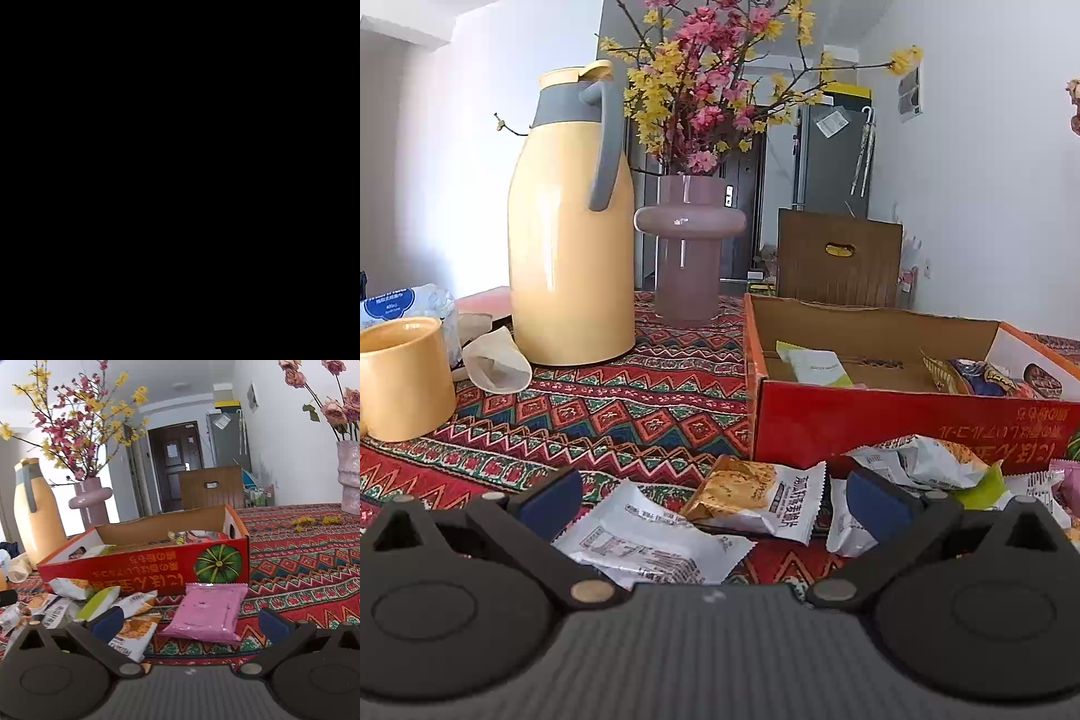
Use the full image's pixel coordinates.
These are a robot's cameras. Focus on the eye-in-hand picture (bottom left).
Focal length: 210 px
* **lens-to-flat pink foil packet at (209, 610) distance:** 188 mm
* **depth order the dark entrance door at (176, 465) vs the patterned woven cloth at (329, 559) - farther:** The dark entrance door
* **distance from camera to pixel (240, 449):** 2733 mm
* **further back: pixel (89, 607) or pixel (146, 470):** Pixel (146, 470)
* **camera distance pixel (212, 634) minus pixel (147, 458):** -4047 mm
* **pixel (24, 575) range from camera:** 423 mm
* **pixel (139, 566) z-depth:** 247 mm
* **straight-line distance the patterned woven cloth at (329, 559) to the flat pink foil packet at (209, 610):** 226 mm
